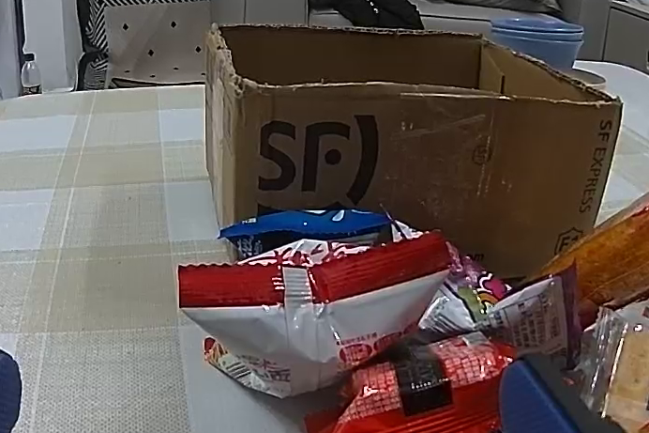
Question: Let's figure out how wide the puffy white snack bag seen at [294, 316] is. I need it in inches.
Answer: approx. 2.5 inches

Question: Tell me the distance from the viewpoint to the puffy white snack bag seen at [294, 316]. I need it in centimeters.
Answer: approx. 23.1 centimeters

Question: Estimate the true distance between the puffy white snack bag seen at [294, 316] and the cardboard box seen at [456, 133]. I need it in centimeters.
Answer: approx. 16.9 centimeters

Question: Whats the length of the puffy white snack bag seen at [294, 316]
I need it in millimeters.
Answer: approx. 97 millimeters

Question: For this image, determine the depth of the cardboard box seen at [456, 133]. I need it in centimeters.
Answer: approx. 33.3 centimeters

